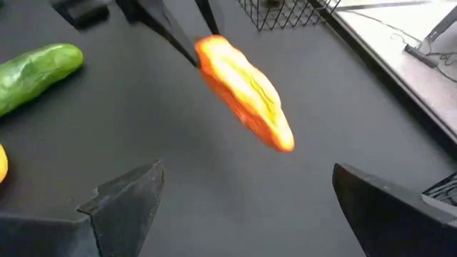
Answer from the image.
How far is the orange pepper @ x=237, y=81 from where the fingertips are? roughly 8.8 centimetres
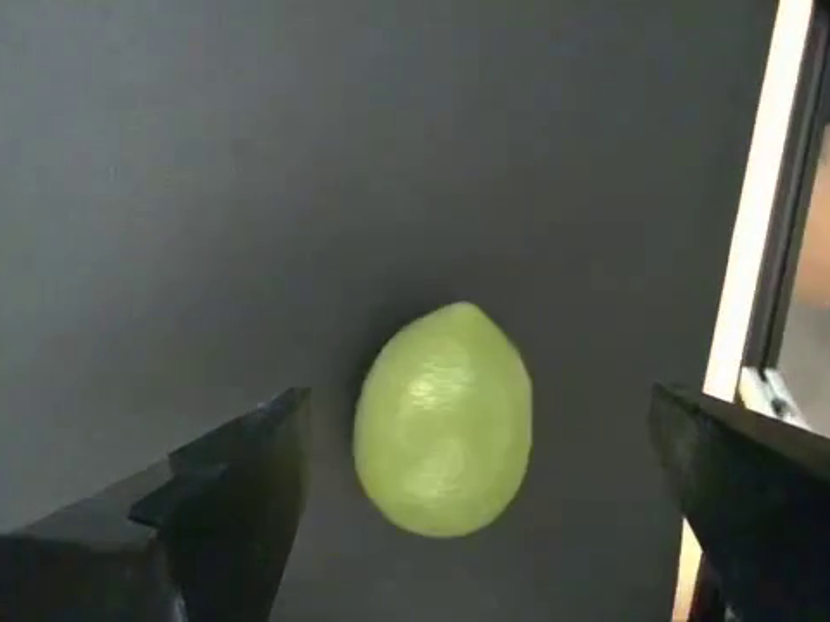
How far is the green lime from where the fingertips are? roughly 3.1 centimetres
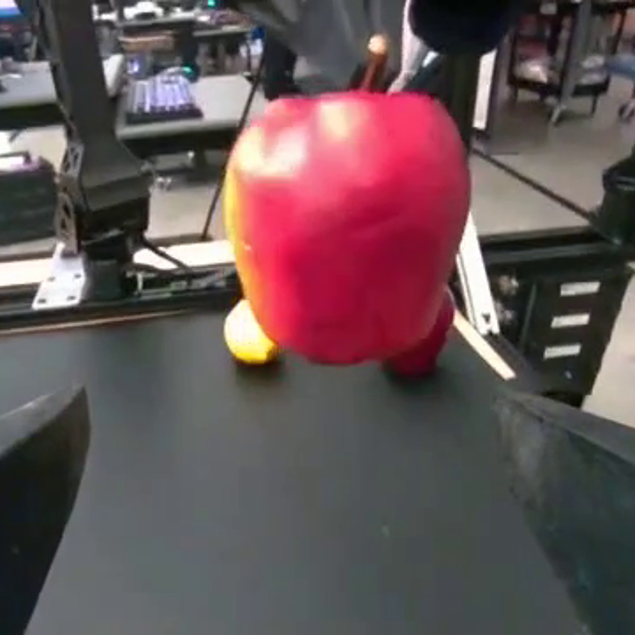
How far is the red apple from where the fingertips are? roughly 7.1 centimetres
